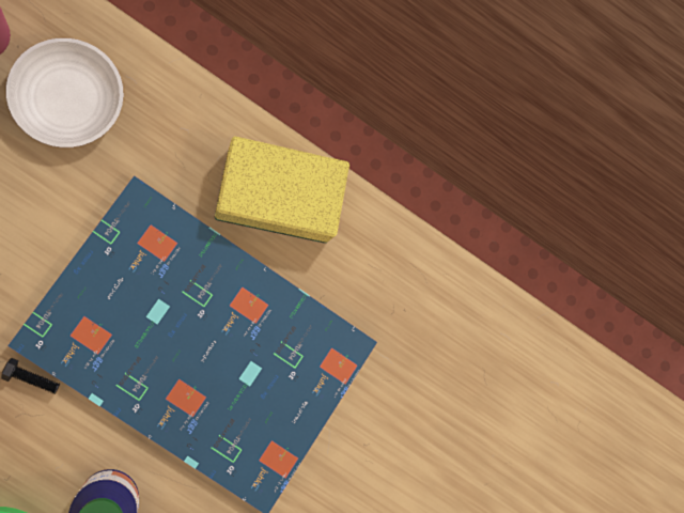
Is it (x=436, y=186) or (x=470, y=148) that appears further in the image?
(x=436, y=186)

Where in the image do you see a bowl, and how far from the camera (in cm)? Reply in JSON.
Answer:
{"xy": [64, 92], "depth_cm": 74.2}

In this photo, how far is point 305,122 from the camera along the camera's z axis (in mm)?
1616

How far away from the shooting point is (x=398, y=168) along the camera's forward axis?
5.380 feet

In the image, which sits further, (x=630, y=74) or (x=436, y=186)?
(x=436, y=186)

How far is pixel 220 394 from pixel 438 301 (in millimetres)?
204

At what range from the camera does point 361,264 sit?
77.7 centimetres

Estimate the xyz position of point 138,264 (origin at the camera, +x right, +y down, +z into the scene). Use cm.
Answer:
(-16.4, 0.6, 72.9)

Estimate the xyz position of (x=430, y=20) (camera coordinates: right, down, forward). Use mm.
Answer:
(117, -311, 1196)

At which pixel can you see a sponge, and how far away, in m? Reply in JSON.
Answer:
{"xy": [281, 190], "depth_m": 0.730}

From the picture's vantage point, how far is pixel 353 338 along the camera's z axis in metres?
0.76

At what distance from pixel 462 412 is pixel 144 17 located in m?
1.07

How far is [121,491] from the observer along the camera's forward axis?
626 millimetres

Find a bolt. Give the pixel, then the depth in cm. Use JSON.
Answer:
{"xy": [27, 376], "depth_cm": 69.9}

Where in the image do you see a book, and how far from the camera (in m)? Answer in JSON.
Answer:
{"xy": [195, 344], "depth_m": 0.729}

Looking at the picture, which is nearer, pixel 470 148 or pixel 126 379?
pixel 126 379

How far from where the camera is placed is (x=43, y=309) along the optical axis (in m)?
0.71

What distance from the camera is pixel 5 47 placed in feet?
2.42

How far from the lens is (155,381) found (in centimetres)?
71.9

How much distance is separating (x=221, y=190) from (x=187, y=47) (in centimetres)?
94.1

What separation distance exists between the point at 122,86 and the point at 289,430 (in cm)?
31.1
